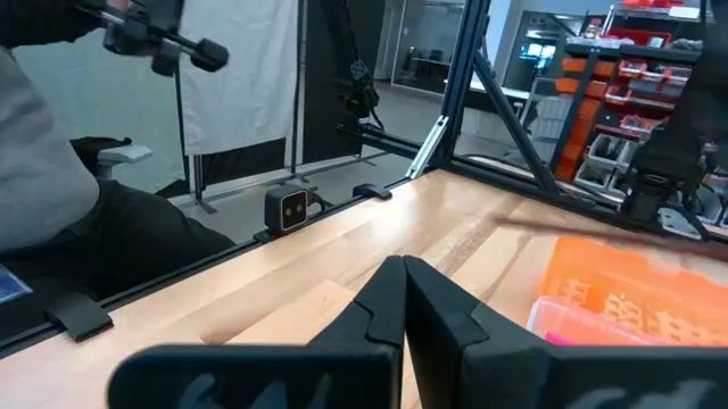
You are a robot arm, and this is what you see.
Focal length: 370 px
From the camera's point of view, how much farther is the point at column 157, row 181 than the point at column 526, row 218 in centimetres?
Around 144.0 cm.

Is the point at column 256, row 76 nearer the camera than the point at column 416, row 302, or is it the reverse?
The point at column 416, row 302.

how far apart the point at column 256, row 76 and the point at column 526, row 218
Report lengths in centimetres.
Around 213.6 cm.

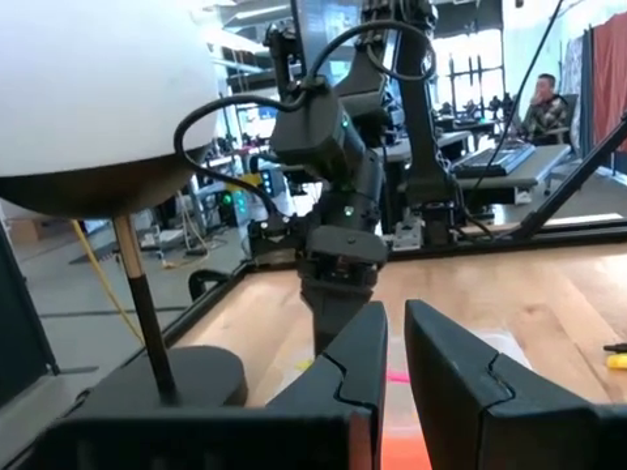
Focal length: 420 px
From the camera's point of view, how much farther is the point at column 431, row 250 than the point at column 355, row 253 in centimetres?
Around 41.4 cm.

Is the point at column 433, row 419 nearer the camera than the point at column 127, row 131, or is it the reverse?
The point at column 433, row 419.

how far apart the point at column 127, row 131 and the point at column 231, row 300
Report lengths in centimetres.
Around 44.0 cm.

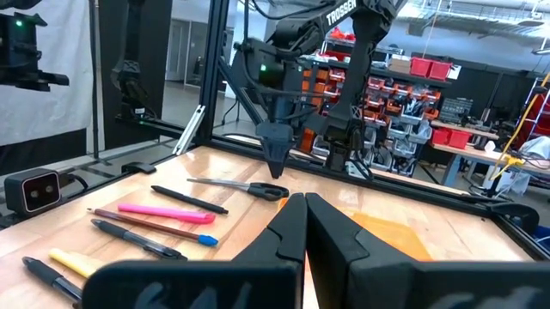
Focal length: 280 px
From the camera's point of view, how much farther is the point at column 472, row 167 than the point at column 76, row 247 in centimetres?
Around 327.4 cm.

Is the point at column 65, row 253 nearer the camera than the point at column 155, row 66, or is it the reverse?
The point at column 65, row 253.

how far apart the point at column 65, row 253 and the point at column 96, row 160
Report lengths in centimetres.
Around 250.0 cm.

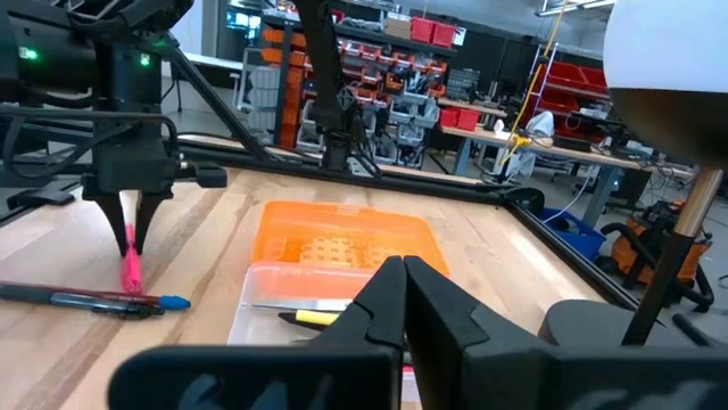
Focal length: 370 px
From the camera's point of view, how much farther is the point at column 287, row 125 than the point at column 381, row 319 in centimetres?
Around 249.0 cm.

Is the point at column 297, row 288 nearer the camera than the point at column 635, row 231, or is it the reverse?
The point at column 297, row 288.

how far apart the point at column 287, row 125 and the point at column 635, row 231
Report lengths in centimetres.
Around 248.1 cm.

